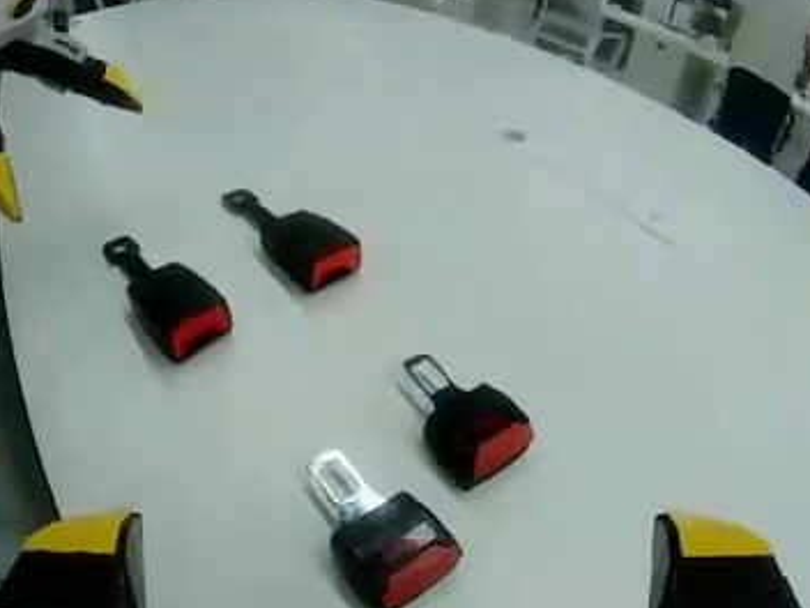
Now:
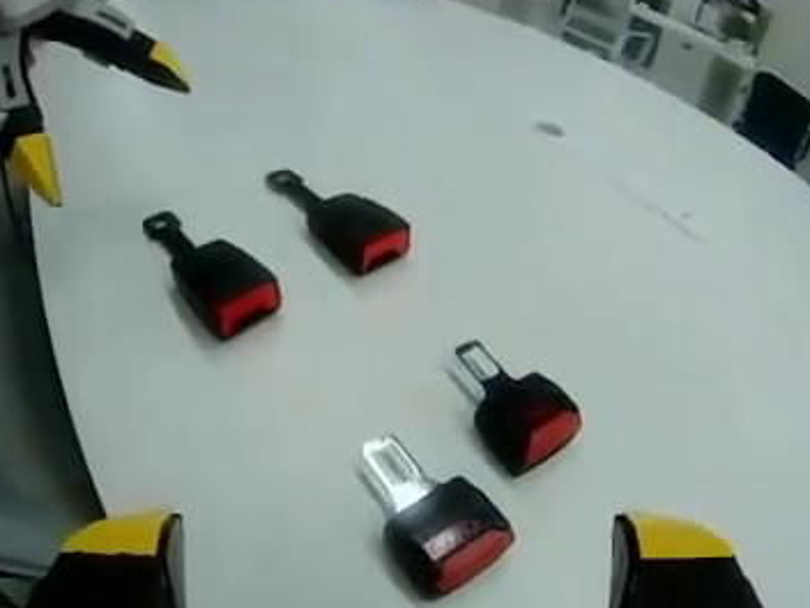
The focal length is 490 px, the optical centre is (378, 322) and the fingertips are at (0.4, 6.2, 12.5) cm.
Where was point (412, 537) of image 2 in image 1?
[358, 552]
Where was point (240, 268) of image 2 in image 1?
[192, 290]
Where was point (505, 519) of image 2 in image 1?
[450, 534]
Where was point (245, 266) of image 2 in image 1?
[197, 288]
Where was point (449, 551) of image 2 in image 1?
[395, 567]
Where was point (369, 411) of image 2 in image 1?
[318, 426]
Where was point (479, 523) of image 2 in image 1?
[424, 539]
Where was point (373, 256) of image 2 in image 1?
[324, 274]
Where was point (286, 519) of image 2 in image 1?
[236, 534]
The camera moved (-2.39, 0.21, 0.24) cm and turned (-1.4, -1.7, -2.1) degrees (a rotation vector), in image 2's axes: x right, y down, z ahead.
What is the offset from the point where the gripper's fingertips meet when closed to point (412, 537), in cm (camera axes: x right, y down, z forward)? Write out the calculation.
In image 1: (358, 552)
Lens distortion: too large to triangulate
Estimated depth ≈ 21.2 cm
Right of the camera ≈ 1.6 cm
Down from the camera ≈ 10.0 cm
From the fingertips = (right, down, depth) - fingertips = (1.6, 10.0, 21.2) - (0.4, 6.2, 12.5) = (1.2, 3.8, 8.7) cm
Between the fingers? no
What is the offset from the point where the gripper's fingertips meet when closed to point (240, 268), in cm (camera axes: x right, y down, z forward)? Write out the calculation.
In image 1: (192, 290)
Lens distortion: too large to triangulate
Estimated depth ≈ 31.1 cm
Right of the camera ≈ -9.1 cm
Down from the camera ≈ -3.5 cm
From the fingertips = (right, down, depth) - fingertips = (-9.1, -3.5, 31.1) - (0.4, 6.2, 12.5) = (-9.5, -9.7, 18.6) cm
Between the fingers? no
